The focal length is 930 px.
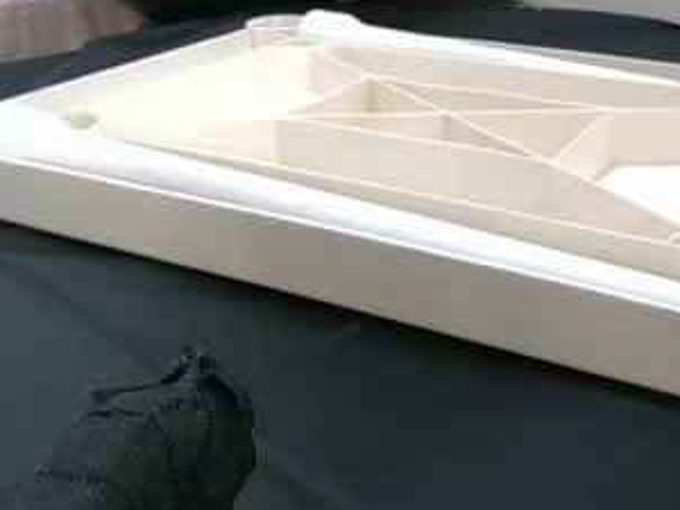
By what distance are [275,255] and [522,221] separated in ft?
0.339

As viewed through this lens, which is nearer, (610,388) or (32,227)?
(610,388)

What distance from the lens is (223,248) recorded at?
1.330 feet

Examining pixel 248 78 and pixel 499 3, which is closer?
pixel 248 78

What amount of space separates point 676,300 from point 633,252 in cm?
3.6

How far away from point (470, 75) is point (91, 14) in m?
0.618

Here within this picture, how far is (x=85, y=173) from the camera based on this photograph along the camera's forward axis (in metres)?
0.444

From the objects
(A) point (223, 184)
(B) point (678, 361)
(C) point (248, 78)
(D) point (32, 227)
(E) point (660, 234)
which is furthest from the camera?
(C) point (248, 78)

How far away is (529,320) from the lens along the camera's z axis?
32.9cm

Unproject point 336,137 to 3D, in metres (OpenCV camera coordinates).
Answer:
(0.000, -0.061, 0.491)

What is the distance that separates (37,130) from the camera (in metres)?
0.475

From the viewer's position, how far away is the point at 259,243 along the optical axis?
394 millimetres

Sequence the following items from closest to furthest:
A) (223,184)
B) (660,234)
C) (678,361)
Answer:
(678,361)
(660,234)
(223,184)

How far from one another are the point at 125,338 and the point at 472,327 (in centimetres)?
13.3

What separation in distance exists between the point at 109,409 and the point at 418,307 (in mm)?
274

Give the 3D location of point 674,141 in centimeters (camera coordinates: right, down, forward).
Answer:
(18.6, -6.3, 49.5)

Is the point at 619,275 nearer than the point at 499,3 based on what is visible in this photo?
Yes

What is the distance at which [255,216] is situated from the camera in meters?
0.390

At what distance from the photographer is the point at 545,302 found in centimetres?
32.4

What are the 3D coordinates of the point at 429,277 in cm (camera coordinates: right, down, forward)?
(3.5, 0.9, 35.1)

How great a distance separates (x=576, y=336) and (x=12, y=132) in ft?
0.979

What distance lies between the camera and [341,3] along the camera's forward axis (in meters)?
0.959

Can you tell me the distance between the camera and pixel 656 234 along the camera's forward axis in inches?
14.43
